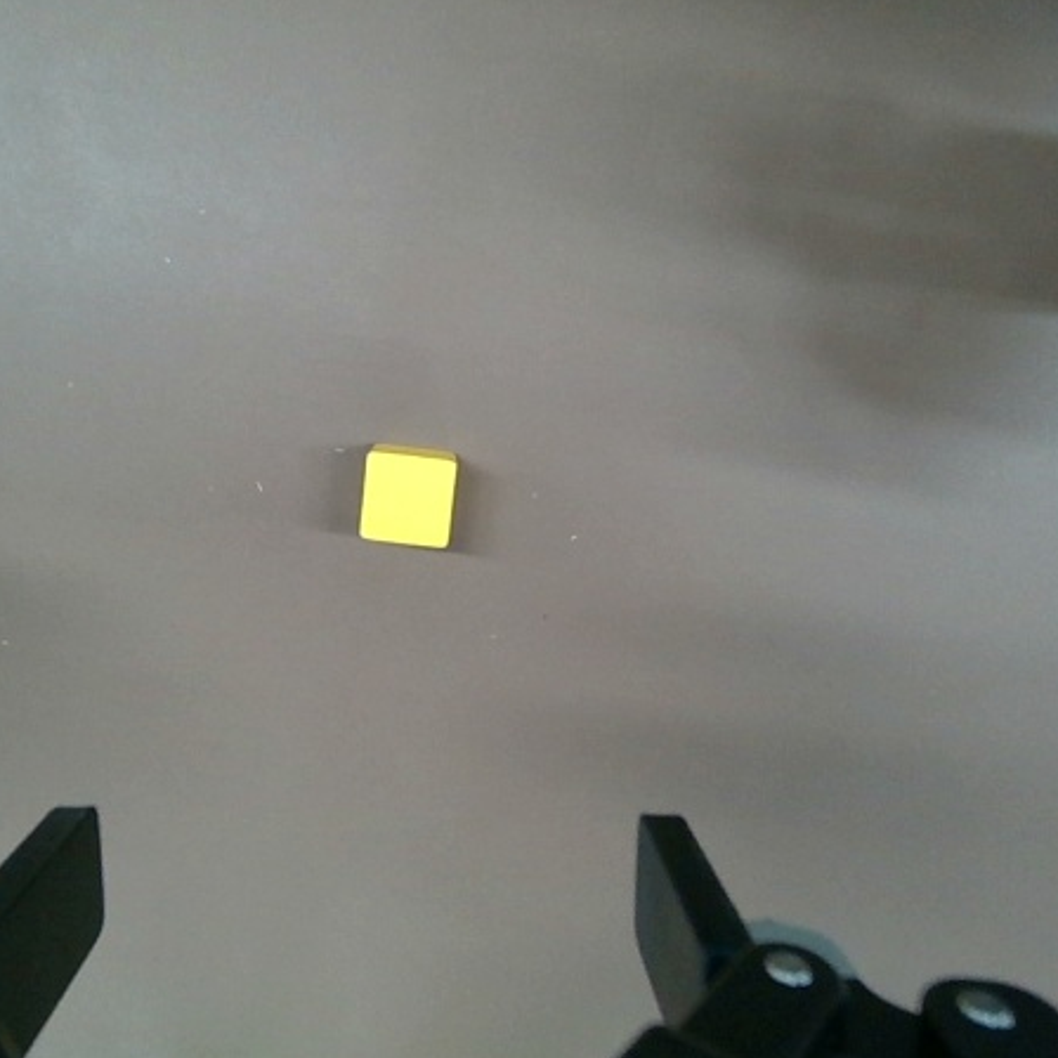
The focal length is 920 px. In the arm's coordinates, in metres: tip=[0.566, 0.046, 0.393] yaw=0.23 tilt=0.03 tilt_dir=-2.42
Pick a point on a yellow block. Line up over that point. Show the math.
Yellow block: at (409, 482)
Going straight down, the gripper lands at: (431, 531)
Offset right in the image ≈ -0.011 m
Offset up in the image ≈ 0.027 m
Image right, in the arm's axes = (cos(yaw), sin(yaw)) = (cos(0.23), sin(0.23)) = (0.974, 0.228)
Image up, in the arm's axes = (-sin(yaw), cos(yaw)) = (-0.228, 0.974)
Move = offset right × image right + offset up × image up = -0.011 × (0.974, 0.228) + 0.027 × (-0.228, 0.974) = (-0.017, 0.024) m
Goal = tip + move = (0.566, 0.046) + (-0.017, 0.024) = (0.549, 0.070) m
Length of the move = √((-0.017)² + 0.024²) = 0.029 m
Lined up before the move (within 0.02 m)? 0.029 ≥ 0.02, so no
